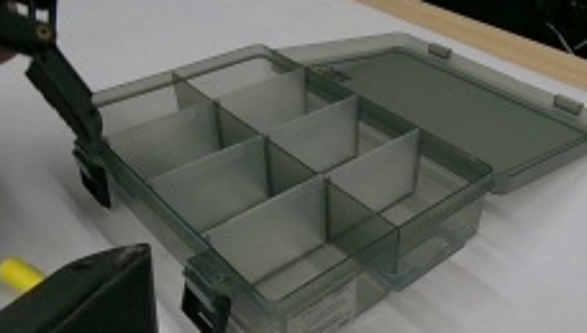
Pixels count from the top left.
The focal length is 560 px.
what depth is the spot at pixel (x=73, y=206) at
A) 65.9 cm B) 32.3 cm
B) 32.3 cm
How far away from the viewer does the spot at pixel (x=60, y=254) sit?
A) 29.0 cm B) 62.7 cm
A) 29.0 cm
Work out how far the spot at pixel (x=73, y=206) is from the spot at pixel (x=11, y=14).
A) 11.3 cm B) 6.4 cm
A) 11.3 cm
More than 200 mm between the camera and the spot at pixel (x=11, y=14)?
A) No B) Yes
B) Yes
